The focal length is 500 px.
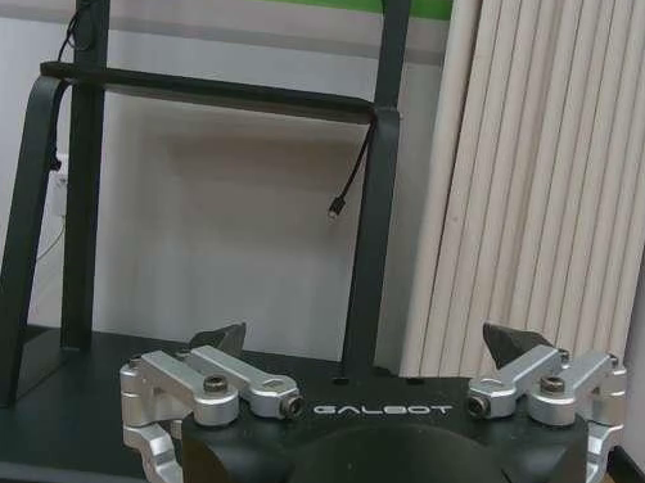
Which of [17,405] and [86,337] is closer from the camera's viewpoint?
[17,405]

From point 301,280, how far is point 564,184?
1.740ft

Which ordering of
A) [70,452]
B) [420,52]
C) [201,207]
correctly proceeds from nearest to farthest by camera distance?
1. [70,452]
2. [420,52]
3. [201,207]

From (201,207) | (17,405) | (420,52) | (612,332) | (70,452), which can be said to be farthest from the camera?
(201,207)

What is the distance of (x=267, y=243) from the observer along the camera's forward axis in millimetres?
1036

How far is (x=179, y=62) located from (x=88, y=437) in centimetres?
68.1

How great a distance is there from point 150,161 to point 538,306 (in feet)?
2.588

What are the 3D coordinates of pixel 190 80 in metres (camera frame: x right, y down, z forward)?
(-0.182, -0.223, 0.691)

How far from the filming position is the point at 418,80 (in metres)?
0.949

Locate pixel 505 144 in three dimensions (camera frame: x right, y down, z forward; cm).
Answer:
(30.3, -16.1, 81.5)

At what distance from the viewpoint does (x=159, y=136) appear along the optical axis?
1014mm

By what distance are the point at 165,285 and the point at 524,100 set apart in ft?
2.568

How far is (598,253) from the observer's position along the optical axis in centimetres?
82.9

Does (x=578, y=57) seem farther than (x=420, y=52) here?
No

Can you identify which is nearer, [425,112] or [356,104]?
[356,104]

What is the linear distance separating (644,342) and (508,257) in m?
0.274

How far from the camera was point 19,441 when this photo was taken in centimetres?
69.4

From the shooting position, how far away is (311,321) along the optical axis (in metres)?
1.058

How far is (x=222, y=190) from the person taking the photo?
1023 mm

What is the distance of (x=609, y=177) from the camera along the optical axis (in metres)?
0.806

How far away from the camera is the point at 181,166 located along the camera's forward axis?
102.1 cm

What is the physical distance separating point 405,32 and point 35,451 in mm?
822

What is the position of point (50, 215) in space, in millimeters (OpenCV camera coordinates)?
(-564, -55, 1058)
